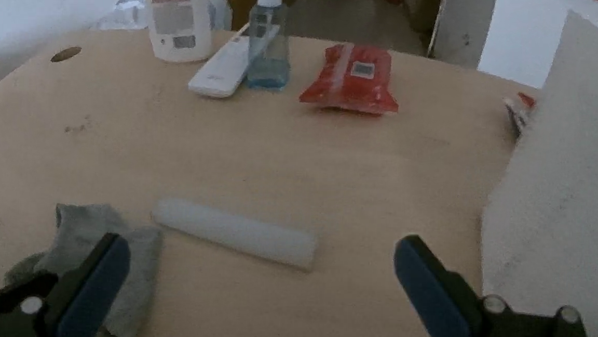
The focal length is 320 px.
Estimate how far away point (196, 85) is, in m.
0.305
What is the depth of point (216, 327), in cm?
15.0
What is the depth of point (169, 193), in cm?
22.3
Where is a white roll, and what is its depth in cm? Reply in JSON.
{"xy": [235, 240], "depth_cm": 19.1}
